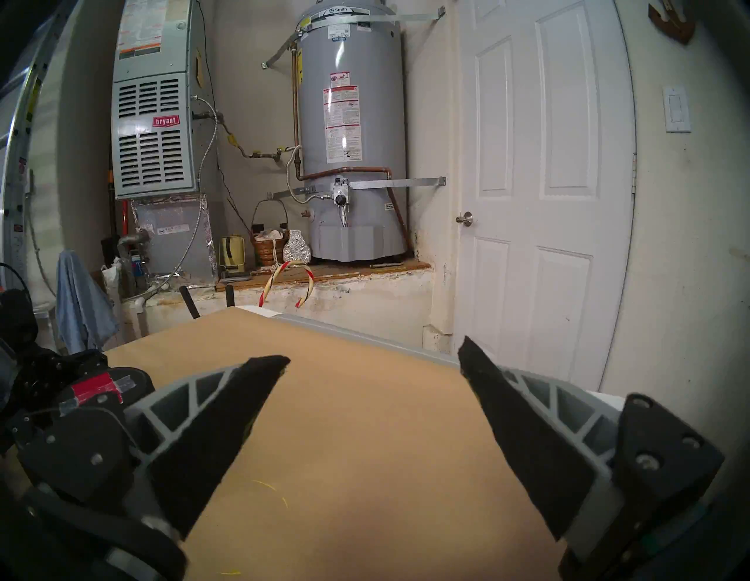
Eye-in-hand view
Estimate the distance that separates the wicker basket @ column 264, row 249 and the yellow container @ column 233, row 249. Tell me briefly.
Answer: Somewhere around 175 mm.
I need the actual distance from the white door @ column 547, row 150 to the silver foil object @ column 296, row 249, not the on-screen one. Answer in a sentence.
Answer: I'd say 1303 mm.
